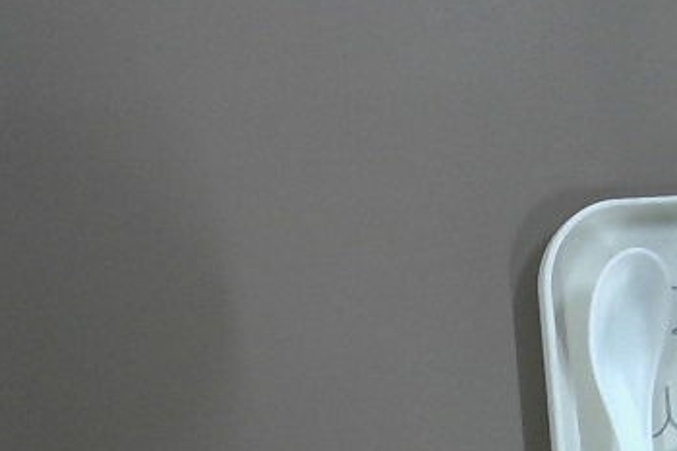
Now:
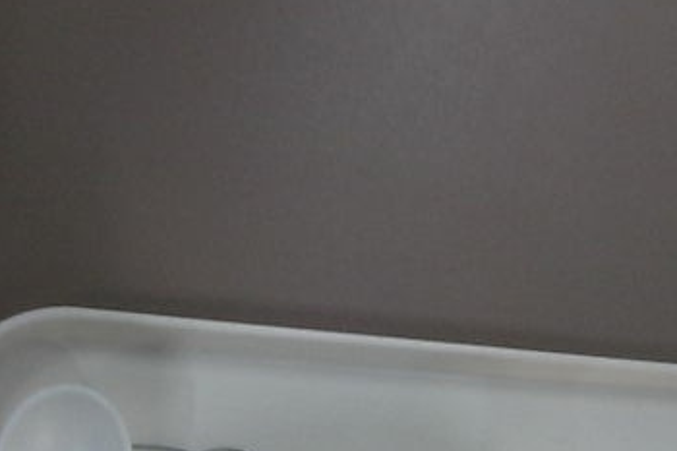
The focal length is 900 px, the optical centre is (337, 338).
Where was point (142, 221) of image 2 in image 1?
[627, 130]
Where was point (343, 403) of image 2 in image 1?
out of view
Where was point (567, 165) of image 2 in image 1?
out of view
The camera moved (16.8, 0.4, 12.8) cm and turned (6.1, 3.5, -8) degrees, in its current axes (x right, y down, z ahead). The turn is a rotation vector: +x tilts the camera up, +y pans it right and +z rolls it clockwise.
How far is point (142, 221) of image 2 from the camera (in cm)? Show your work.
In image 1: (627, 130)
Lens distortion: small
Without the rotation = (627, 130) rotated by (-6.1, -3.5, 8) degrees = (582, 268)
Shift in x = 582 - 142 = 440 px
Pixels from centre = 582 - 337 = 245 px
Depth = (focal length * move right - pixels from centre * move ahead) / shift = (900 * 16.8 - 245 * 12.8) / 440 = (15120 - 3136) / 440 = 11984 / 440 = 27.2 cm
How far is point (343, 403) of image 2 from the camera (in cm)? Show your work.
In image 1: out of view, so can't triangulate
Depth by eye ~ 28.7 cm
